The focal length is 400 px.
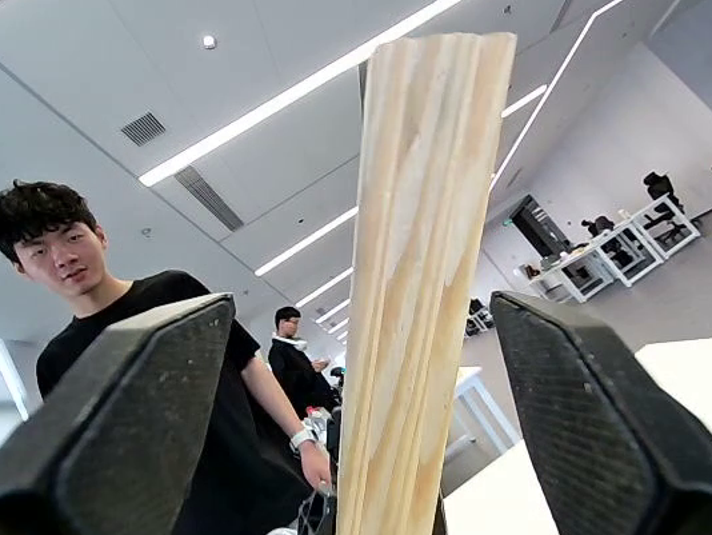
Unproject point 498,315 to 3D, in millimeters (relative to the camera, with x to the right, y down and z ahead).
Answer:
(35, 12, 101)

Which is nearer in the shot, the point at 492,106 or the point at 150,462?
the point at 150,462

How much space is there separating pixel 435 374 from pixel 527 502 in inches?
21.72

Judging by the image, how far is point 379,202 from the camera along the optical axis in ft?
0.342

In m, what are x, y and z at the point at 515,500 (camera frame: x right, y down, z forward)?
(0.222, 0.326, 0.558)

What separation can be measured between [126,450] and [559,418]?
0.070m

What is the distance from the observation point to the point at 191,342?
77 mm

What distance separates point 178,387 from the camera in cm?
7.2

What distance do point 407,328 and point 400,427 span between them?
0.098ft

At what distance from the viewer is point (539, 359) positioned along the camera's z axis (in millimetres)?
78

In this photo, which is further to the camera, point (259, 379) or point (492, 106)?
point (259, 379)

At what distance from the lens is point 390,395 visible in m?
0.112

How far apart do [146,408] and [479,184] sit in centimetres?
8.7

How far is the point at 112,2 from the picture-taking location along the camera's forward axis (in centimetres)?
175.0

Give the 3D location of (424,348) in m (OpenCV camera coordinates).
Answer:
(0.018, 0.022, 0.107)

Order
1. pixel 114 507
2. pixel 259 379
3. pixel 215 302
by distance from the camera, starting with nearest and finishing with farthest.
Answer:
pixel 114 507
pixel 215 302
pixel 259 379

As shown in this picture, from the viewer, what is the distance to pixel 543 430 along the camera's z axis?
0.251ft

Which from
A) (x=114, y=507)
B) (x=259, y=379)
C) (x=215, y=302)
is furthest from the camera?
(x=259, y=379)

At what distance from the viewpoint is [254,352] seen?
1.016 meters

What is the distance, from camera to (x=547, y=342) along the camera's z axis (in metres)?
0.074

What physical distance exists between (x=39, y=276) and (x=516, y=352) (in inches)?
42.33

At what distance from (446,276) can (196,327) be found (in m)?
0.061
